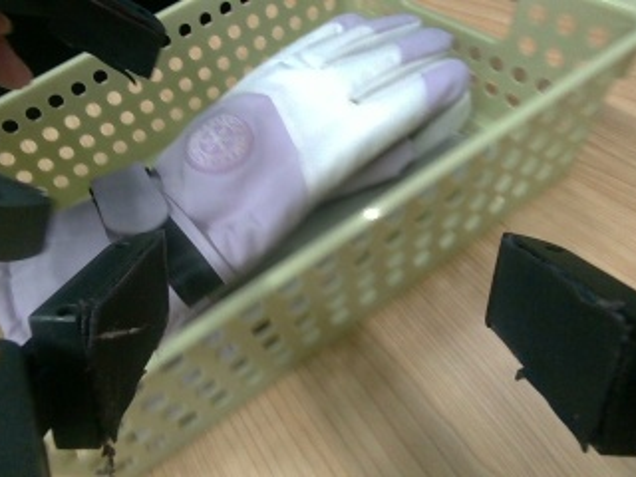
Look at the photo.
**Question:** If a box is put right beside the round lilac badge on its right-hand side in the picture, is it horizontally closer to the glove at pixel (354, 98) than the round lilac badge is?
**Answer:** yes

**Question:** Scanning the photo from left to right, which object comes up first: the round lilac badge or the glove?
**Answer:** the round lilac badge

